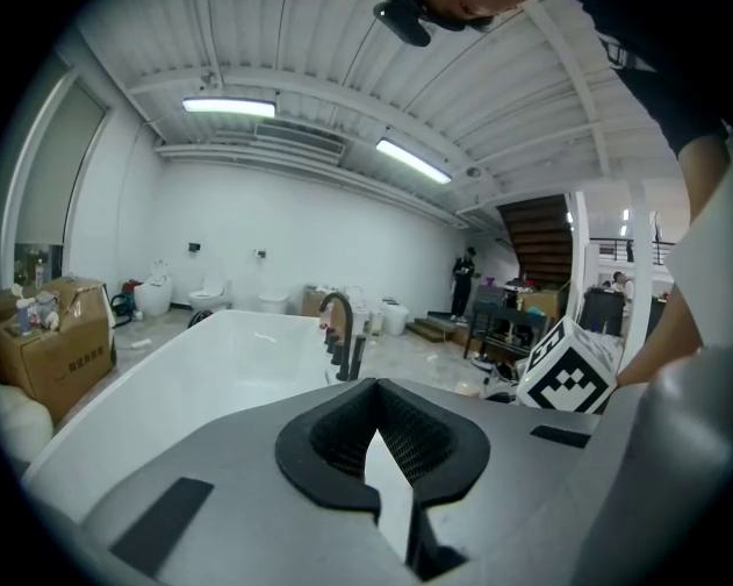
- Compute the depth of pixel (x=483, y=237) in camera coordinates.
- approx. 4.47 metres
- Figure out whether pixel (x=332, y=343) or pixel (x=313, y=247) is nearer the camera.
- pixel (x=332, y=343)
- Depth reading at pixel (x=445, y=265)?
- approx. 4.21 metres
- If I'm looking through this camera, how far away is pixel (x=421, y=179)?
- approx. 2.87 metres
